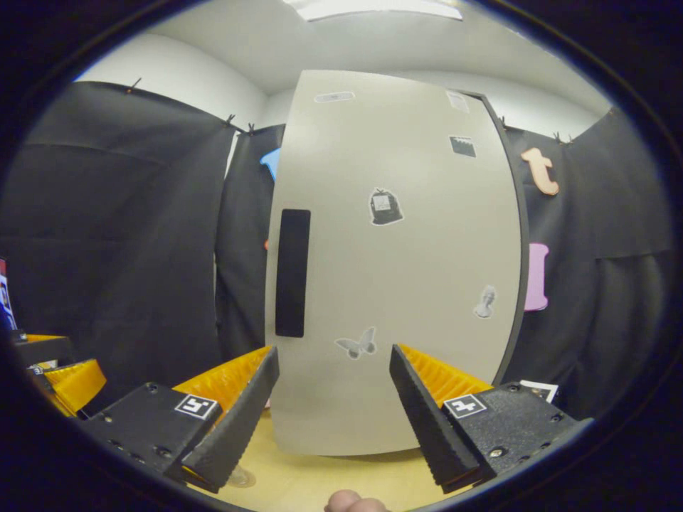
I'd like the distance from the camera to the spot at pixel 437,105. Measure in centimeters. Tell me briefly. -> Somewhere near 28.7 centimeters.
What's the distance between the spot at pixel 437,249 and the spot at pixel 399,171 in centimeters? Tell me briefly. -> I'd say 12.4 centimeters.
For my depth test, please say which of the spot at pixel 399,171 and the spot at pixel 254,342 is the farther object. Tell me briefly. -> The spot at pixel 254,342 is further.
Camera-to-spot at pixel 193,219 range in centimeters? Tell me briefly. -> Its depth is about 82.7 centimeters.
From the spot at pixel 400,139, how far is the spot at pixel 501,179 in centimeters? Tell me briefly. -> Somewhere around 17.2 centimeters.
Find the depth of the spot at pixel 400,139. Measure in centimeters. Tell me briefly. -> Roughly 27.9 centimeters from the viewpoint.
For this image, is the spot at pixel 501,179 less than 70 centimeters away from the camera? -> Yes
